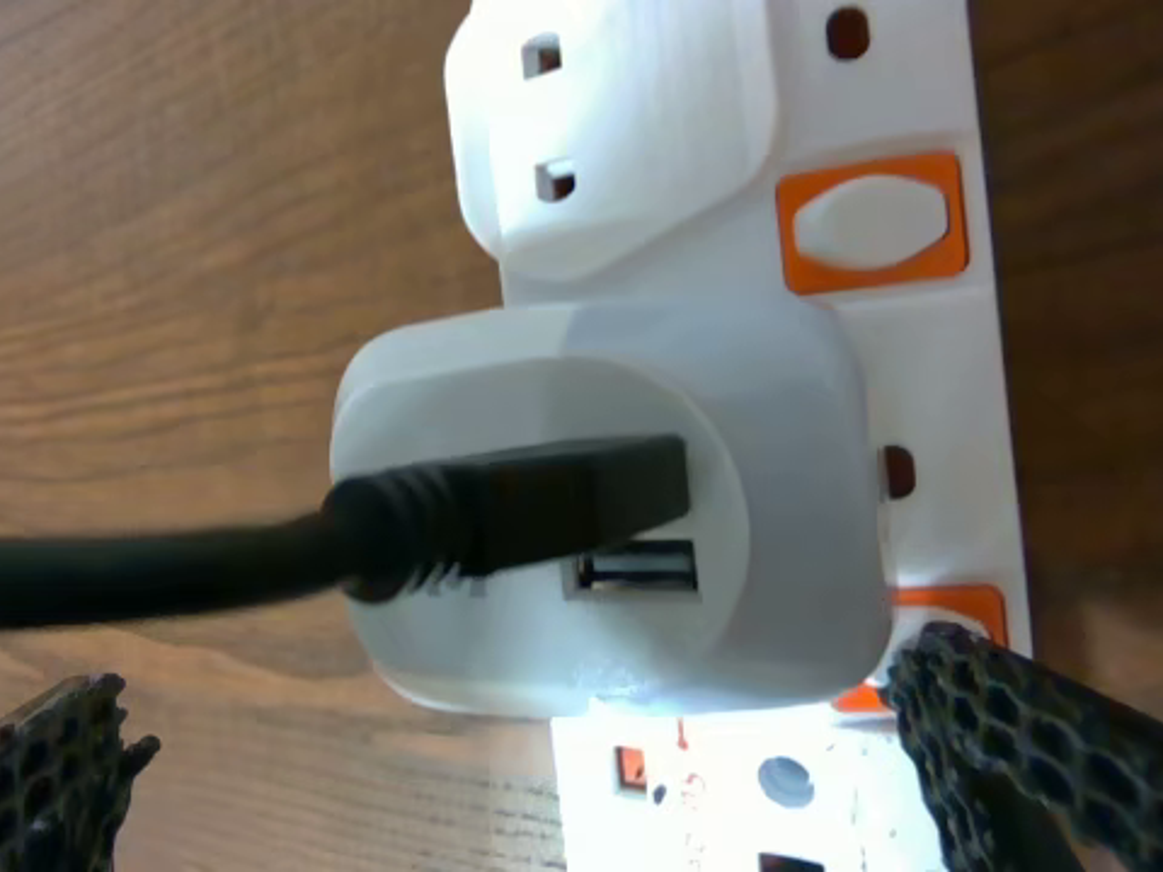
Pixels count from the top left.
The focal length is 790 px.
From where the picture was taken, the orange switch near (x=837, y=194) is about 9.7 cm away.
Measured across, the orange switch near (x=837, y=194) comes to 1.5 cm.
